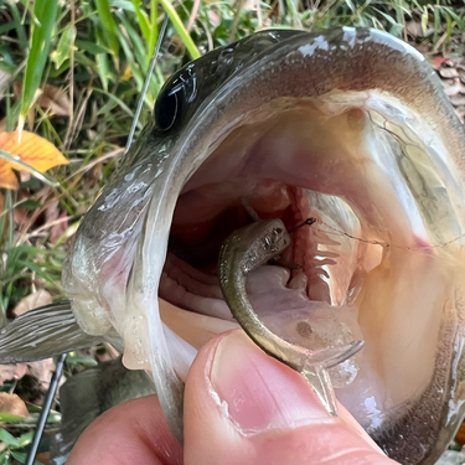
Query: Distance of the soft plastic worm lure located at 236,296 from the lens? Round it.
Result: Around 0.11 m
